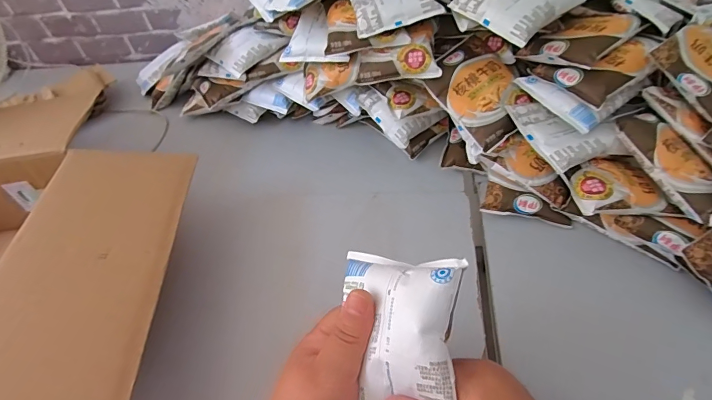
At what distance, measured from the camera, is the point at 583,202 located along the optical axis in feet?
1.199

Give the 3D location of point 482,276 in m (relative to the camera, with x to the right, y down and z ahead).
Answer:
(0.130, 0.078, 0.404)

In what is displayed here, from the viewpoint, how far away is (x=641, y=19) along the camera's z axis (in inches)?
15.55

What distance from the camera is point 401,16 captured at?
434mm

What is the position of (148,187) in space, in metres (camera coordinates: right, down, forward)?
(-0.212, -0.014, 0.427)

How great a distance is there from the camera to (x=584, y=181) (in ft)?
1.244

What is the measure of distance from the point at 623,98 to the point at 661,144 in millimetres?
66

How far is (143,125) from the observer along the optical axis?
0.685 m

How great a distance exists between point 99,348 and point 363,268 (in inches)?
8.30

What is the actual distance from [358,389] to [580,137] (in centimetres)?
32.1

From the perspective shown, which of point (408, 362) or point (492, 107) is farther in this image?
point (492, 107)

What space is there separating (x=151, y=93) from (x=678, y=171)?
2.549 feet

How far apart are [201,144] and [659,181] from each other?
61.3 centimetres

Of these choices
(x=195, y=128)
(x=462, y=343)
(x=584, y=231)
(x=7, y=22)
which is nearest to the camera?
(x=462, y=343)

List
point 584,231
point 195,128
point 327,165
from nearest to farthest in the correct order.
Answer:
1. point 584,231
2. point 327,165
3. point 195,128

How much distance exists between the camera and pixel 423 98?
1.594 feet

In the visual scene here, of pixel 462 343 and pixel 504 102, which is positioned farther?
pixel 504 102

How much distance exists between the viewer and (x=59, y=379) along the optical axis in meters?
0.306

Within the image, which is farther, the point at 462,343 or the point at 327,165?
the point at 327,165

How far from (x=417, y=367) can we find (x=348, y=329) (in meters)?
0.050

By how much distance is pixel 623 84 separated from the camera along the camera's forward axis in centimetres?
38.5

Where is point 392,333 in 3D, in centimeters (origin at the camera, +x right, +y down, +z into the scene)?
(2.4, 8.4, 25.6)

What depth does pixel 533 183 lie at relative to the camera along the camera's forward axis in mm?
430
